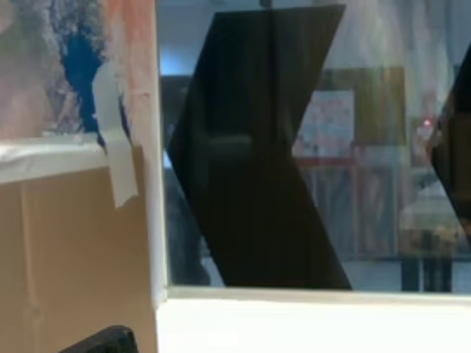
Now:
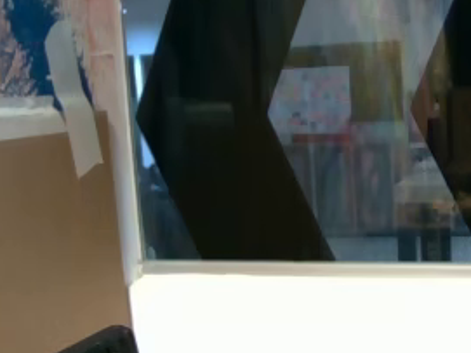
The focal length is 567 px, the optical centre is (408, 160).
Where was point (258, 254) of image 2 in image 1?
[278, 282]
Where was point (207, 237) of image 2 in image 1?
[229, 264]
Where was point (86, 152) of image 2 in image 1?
[123, 184]
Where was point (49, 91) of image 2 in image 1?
[94, 128]
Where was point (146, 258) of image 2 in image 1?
[172, 283]
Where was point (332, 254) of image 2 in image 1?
[348, 283]
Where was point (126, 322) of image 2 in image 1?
[152, 345]
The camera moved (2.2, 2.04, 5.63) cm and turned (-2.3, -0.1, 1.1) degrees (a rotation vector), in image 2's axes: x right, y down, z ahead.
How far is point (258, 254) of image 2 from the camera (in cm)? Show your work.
Match in image 1: (278, 282)
Lens distortion: small
Corrected for the turn = (278, 282) rotated by (2.3, 0.1, -1.1) degrees = (282, 261)
Parallax in x = 282 − 258 = 24 px
Pixels from centre = 282 − 408 = -126 px
Depth = (focal length × move right − pixels from centre × move ahead) / parallax = (567 × 2.2 − (-126) × 5.63) / 24 = (1247.4 − (-709.38)) / 24 = 1956.78 / 24 = 81.5 cm
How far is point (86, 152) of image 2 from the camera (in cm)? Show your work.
Match in image 1: (123, 184)
Lens distortion: small
Corrected for the turn = (123, 184) rotated by (2.3, 0.1, -1.1) degrees = (125, 167)
Parallax in x = 125 − 86 = 39 px
Pixels from centre = 125 − 408 = -283 px
Depth = (focal length × move right − pixels from centre × move ahead) / parallax = (567 × 2.2 − (-283) × 5.63) / 39 = (1247.4 − (-1593.29)) / 39 = 2840.69 / 39 = 72.8 cm
